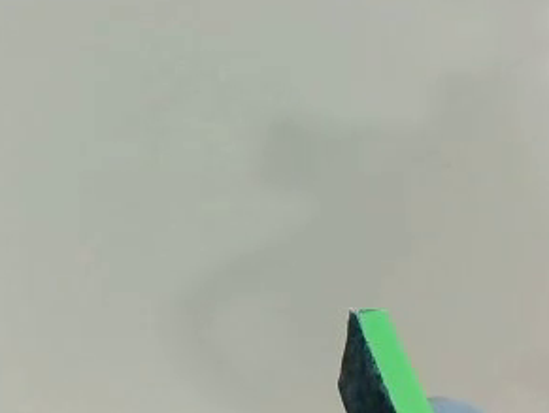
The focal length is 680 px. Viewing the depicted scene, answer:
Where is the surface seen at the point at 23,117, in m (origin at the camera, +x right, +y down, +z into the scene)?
(-0.129, -0.045, 0.334)

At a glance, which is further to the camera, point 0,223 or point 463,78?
point 463,78

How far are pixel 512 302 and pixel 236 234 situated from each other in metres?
0.177

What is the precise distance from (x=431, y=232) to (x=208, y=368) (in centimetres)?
14.7

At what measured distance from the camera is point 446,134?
0.379 metres

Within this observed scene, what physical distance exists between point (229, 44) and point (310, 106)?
54 mm

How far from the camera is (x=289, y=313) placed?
377mm

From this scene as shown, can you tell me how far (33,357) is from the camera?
354mm

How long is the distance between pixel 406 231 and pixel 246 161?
0.100 metres

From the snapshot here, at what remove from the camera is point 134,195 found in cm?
35.1

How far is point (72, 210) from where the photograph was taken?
0.346 metres

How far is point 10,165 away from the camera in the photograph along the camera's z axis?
1.104ft

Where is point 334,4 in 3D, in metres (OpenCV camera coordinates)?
(0.034, -0.108, 0.356)

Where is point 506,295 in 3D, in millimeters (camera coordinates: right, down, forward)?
(143, 55, 402)

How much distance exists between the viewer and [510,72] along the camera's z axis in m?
0.382

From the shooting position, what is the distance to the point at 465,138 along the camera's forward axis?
382 millimetres

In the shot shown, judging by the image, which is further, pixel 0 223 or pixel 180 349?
pixel 180 349

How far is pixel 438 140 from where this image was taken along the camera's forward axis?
379mm

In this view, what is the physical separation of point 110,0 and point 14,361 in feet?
0.665

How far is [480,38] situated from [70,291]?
10.61 inches

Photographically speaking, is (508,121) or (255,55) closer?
(255,55)

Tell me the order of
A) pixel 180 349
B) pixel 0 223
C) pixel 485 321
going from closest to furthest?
pixel 0 223, pixel 180 349, pixel 485 321

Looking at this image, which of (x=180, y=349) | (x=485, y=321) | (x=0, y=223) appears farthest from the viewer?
(x=485, y=321)
